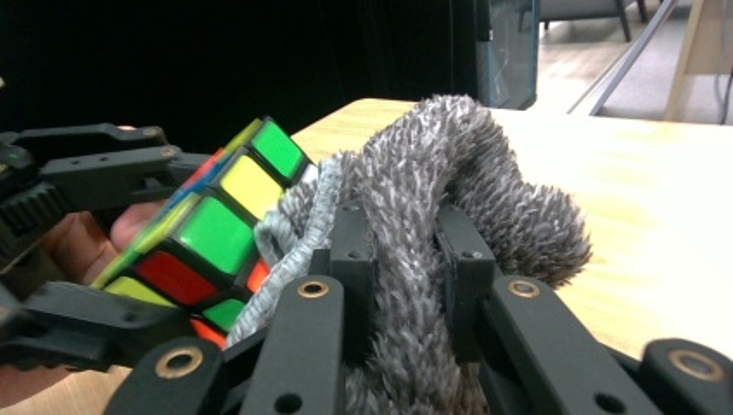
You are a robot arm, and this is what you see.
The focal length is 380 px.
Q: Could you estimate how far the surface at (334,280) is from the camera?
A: around 7.3 cm
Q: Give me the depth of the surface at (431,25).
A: around 129.5 cm
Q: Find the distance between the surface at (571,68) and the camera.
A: around 230.8 cm
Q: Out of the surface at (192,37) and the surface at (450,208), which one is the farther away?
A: the surface at (192,37)
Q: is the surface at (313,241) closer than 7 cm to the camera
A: nope
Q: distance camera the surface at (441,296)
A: around 8.2 cm
